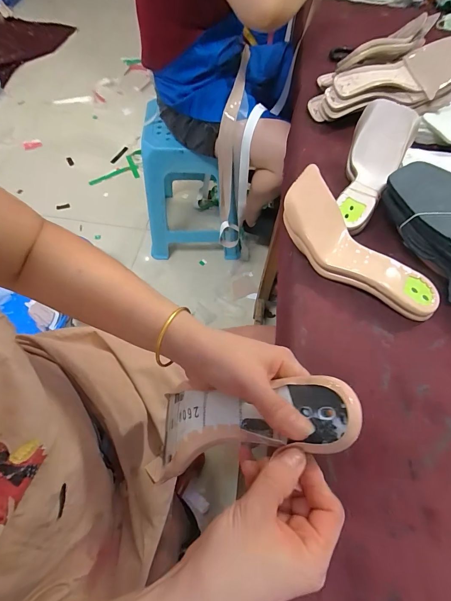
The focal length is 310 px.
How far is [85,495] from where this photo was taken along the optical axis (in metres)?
0.318

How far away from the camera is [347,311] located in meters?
0.412

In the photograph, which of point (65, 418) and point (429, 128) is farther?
point (429, 128)

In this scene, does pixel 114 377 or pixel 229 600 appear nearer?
pixel 229 600

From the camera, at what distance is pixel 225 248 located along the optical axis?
4.286ft

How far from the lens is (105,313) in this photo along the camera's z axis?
11.10 inches

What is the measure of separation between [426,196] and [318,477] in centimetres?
41.1

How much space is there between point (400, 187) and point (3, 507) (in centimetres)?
58.0

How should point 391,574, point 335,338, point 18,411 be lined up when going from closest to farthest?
point 18,411
point 391,574
point 335,338

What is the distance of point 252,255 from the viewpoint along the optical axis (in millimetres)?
1388

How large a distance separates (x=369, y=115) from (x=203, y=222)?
99.2 centimetres

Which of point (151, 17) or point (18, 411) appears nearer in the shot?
point (18, 411)

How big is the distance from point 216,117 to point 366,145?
18.56 inches

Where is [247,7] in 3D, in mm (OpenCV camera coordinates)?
(44, -556, 610)

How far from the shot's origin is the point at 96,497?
0.328 metres

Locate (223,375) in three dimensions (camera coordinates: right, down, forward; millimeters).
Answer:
(-1, 60, 238)

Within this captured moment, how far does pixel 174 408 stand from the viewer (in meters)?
0.300

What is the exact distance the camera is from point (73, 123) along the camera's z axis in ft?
6.016

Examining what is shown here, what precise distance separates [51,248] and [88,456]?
8.72 inches

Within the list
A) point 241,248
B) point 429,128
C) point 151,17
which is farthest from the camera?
point 241,248

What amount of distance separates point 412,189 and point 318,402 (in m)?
0.382

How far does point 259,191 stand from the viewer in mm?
956

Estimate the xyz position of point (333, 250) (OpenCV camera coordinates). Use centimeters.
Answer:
(14.7, -6.8, 41.7)
